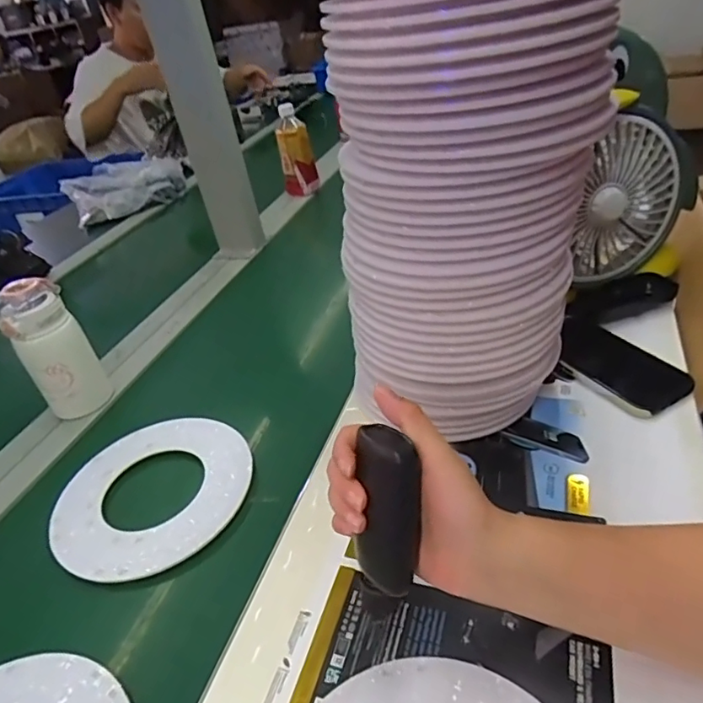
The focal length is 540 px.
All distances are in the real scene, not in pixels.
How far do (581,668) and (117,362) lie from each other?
627 mm

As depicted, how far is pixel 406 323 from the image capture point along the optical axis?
514 millimetres

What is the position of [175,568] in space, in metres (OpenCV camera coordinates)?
(-0.150, 0.186, 0.463)

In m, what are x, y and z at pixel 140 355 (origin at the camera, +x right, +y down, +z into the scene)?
(-0.293, 0.005, 0.751)

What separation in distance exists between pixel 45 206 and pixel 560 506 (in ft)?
5.76

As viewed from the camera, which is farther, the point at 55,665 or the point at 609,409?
the point at 609,409

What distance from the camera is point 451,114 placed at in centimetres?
42.4

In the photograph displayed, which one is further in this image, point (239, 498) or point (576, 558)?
point (239, 498)

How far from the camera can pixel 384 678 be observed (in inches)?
13.92

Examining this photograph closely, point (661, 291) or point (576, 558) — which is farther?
point (661, 291)

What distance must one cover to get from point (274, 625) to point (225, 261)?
69.3 centimetres

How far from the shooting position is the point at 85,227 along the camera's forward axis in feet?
4.13

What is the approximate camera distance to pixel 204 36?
0.85m

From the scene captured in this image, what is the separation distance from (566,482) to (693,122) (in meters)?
1.98

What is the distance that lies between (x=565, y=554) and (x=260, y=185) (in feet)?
6.53

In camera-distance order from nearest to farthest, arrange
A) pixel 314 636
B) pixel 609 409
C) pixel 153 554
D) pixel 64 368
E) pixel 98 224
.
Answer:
1. pixel 314 636
2. pixel 153 554
3. pixel 609 409
4. pixel 64 368
5. pixel 98 224

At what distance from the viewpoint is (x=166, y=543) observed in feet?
1.57

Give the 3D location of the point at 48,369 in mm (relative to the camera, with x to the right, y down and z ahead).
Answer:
(-342, 20, 611)

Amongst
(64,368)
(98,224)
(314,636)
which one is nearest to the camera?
(314,636)

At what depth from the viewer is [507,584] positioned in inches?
12.01

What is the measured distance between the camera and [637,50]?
57.6cm

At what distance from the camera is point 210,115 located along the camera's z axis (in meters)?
0.91

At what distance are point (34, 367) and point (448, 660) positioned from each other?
52.2cm
